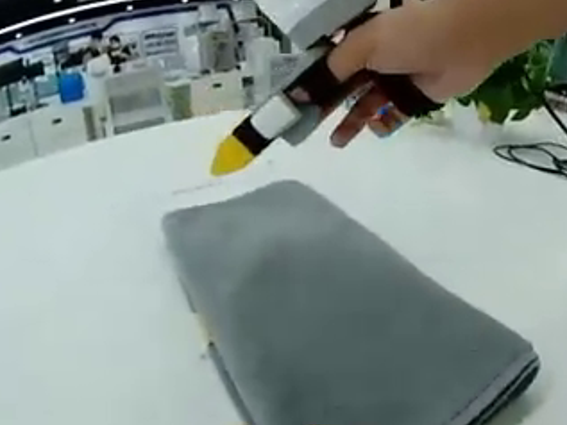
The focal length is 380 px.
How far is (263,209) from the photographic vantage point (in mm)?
457

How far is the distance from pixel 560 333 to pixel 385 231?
0.717ft

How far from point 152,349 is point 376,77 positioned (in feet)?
0.855

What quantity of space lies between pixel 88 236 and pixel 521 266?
502 mm

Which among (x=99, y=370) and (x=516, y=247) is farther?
(x=516, y=247)

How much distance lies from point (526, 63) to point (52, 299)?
3.122 feet

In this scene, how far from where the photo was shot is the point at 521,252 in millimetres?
354

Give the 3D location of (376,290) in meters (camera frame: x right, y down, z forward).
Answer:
(0.075, 0.062, 0.296)

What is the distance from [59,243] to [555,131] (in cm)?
131.7

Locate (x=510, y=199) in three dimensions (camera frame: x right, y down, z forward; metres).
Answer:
(0.332, -0.029, 0.488)

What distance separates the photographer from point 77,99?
3118 mm

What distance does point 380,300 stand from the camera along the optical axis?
28.2 cm

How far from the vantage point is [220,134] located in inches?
34.86

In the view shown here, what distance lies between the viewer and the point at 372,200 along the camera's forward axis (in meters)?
0.486

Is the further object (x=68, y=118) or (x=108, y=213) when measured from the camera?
(x=68, y=118)

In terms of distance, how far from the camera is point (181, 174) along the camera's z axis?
630mm

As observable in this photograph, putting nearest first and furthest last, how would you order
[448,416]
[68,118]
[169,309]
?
[448,416] < [169,309] < [68,118]

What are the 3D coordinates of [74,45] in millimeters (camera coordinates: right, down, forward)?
(-3556, -2980, 5361)

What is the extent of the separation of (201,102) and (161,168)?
2.429 metres

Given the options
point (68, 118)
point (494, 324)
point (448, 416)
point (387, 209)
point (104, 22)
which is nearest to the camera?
point (448, 416)

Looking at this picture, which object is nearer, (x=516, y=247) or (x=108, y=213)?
(x=516, y=247)

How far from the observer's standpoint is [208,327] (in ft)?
0.907

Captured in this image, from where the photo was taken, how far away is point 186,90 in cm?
285.0
